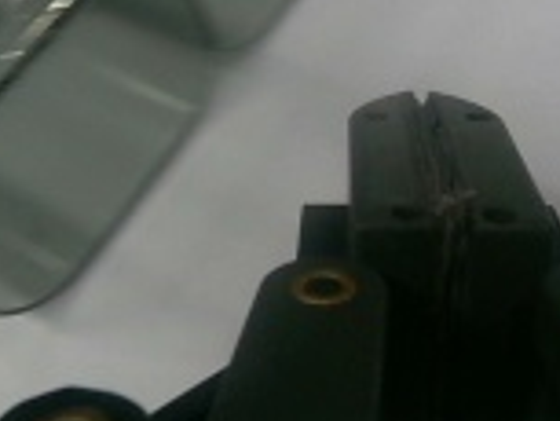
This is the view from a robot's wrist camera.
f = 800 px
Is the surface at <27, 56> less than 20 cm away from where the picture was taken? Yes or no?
Yes.

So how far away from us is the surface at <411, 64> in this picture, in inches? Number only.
6.1

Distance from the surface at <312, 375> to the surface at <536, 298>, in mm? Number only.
24

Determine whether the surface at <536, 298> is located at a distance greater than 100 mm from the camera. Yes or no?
No.

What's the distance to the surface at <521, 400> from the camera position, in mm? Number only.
80

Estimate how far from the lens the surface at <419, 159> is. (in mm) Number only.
86

